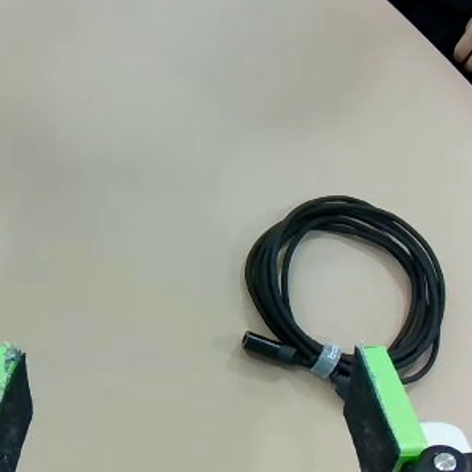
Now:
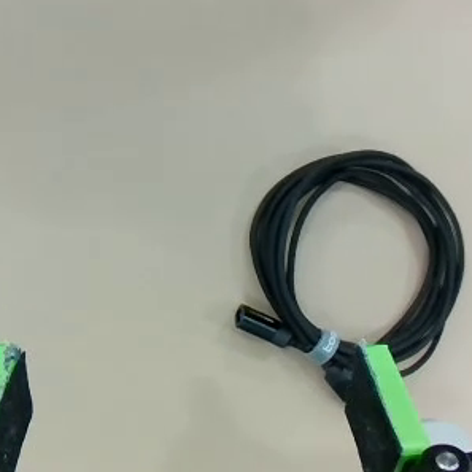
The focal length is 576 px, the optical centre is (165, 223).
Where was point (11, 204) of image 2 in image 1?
[33, 263]
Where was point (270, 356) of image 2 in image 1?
[280, 378]
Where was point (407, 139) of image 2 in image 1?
[372, 194]
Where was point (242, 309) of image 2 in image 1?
[247, 333]
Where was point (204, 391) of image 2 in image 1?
[222, 415]
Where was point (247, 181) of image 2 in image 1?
[237, 237]
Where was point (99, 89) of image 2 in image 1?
[103, 174]
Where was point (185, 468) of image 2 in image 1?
out of view
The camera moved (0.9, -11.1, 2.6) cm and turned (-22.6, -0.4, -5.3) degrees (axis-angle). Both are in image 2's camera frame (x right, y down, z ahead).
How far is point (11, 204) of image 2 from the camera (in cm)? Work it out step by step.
Match in image 1: (33, 263)
Lens distortion: small
Without the rotation = (33, 263) rotated by (22.6, 0.4, 5.3) degrees = (38, 16)
Parallax in y = 16 − 204 = -188 px
Pixels from centre = 16 − 223 = -207 px
Depth = (focal length × move down − pixels from centre × move ahead) ÷ parallax = (576 × (-11.1) − (-207) × 2.6) ÷ (-188) = (-6393.6 − (-538.2)) ÷ (-188) = -5855.4 ÷ (-188) = 31.1 cm
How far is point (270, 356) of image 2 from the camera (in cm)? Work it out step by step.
Match in image 1: (280, 378)
Lens distortion: too large to triangulate
Depth by eye ≈ 31.8 cm
